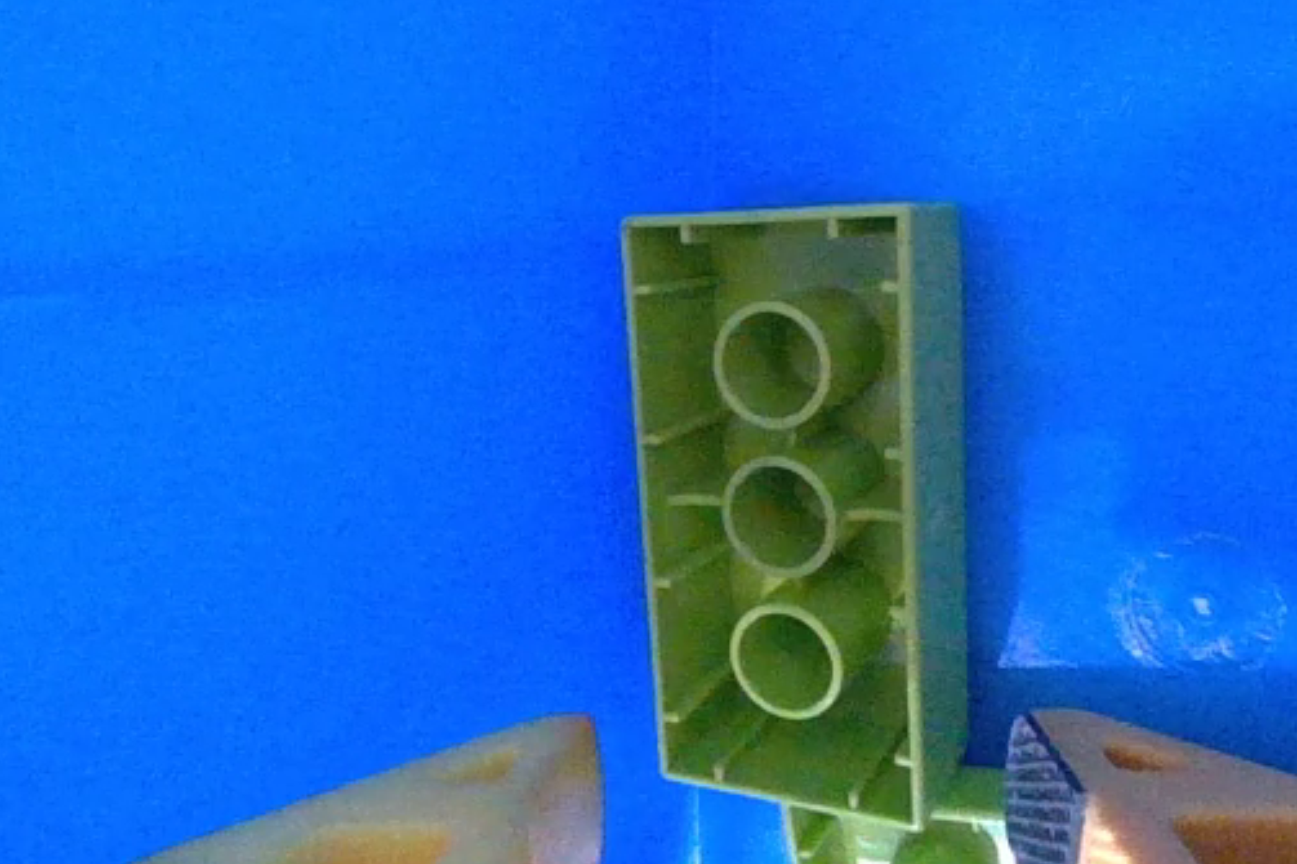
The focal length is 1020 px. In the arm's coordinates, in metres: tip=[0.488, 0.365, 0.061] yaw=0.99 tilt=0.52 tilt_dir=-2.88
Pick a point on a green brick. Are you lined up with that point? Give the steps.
Green brick: pixel (790, 511)
Where the gripper would land: (880, 679)
Error right in the picture ≈ -0.012 m
Error up in the picture ≈ 0.017 m
Picture right, in the arm's axes = (cos(yaw), sin(yaw)) = (cos(0.99), sin(0.99)) = (0.549, 0.836)
Picture up, in the arm's axes = (-sin(yaw), cos(yaw)) = (-0.836, 0.549)
Move = error right × picture right + error up × picture up = -0.012 × (0.549, 0.836) + 0.017 × (-0.836, 0.549) = (-0.021, -0.001) m
New position = tip + move = (0.488, 0.365) + (-0.021, -0.001) = (0.467, 0.364) m
Length of the move = √((-0.021)² + (-0.001)²) = 0.021 m
Lined up (within 0.02 m)? 0.021 ≥ 0.02, so no
